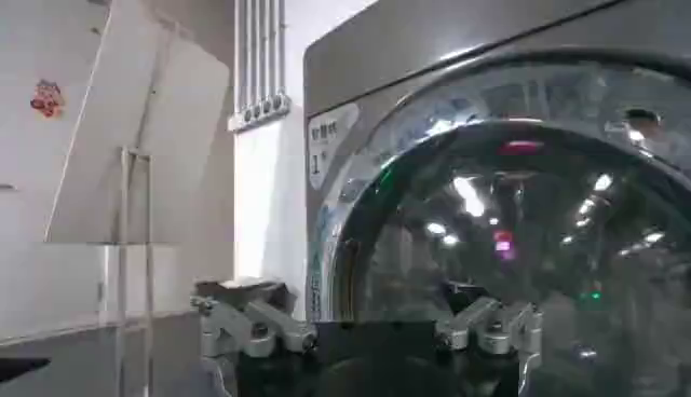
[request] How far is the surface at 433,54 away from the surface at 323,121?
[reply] Around 21.5 cm
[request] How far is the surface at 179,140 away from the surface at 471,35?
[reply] Around 92.9 cm
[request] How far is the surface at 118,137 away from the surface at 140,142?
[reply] Around 5.7 cm
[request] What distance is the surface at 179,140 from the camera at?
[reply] Around 107.9 cm
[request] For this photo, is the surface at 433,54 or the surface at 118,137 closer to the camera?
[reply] The surface at 433,54
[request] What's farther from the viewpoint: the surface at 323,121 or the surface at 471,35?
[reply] The surface at 323,121
